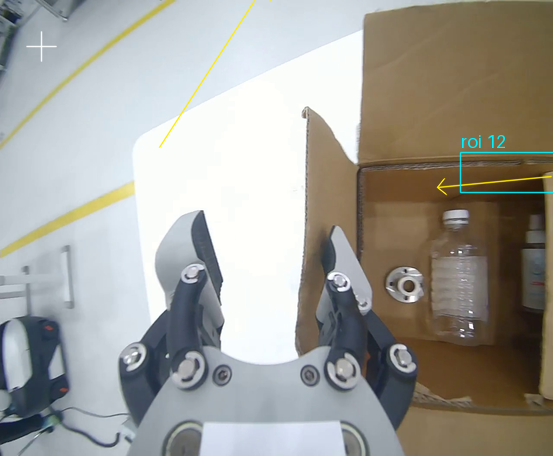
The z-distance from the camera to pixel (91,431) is 1.37 meters.
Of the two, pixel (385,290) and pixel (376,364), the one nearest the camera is pixel (376,364).
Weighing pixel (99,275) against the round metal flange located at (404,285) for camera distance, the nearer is the round metal flange located at (404,285).
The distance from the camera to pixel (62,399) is 1.45 meters.
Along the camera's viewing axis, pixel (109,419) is 1.30 meters out.
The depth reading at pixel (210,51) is 1.25 meters.
